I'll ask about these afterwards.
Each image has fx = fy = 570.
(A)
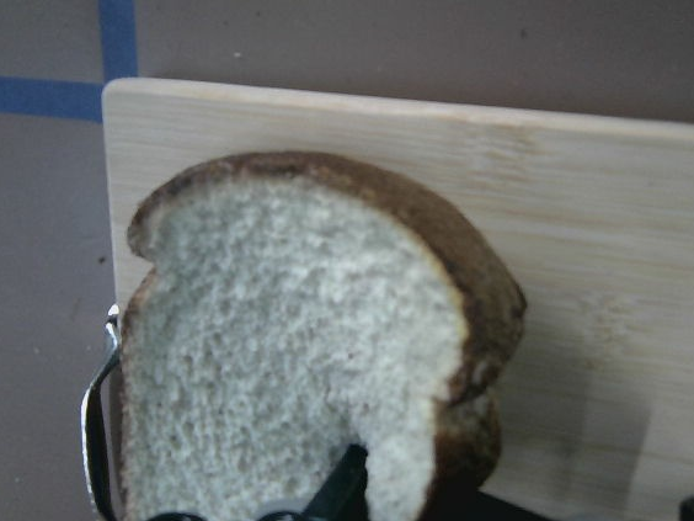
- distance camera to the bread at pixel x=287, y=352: 5.0 inches
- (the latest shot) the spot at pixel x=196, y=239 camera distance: 4.9 inches
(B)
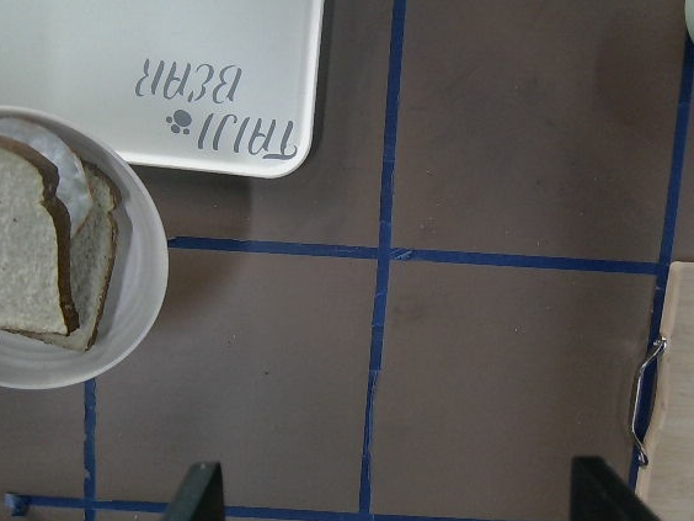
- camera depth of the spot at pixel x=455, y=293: 19.1 inches
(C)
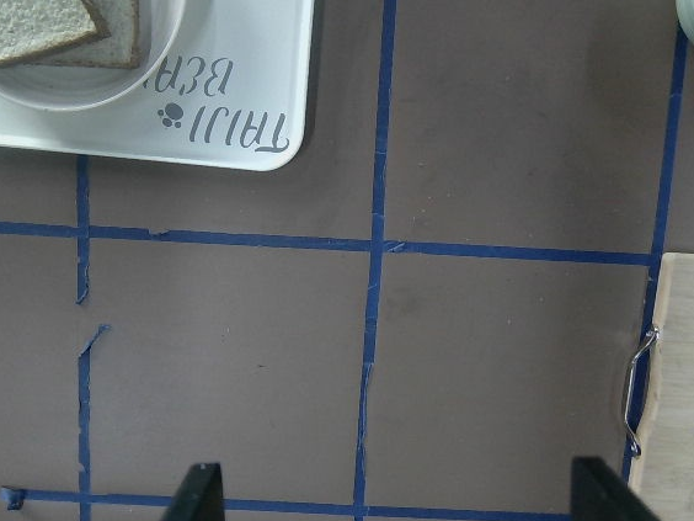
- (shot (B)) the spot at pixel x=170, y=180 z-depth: 18.6 inches
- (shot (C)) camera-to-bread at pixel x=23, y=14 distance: 16.8 inches
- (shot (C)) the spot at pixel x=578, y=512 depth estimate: 5.5 inches
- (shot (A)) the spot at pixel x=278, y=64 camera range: 5.5 inches
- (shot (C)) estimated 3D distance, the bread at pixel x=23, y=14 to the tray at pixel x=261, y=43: 6.9 inches
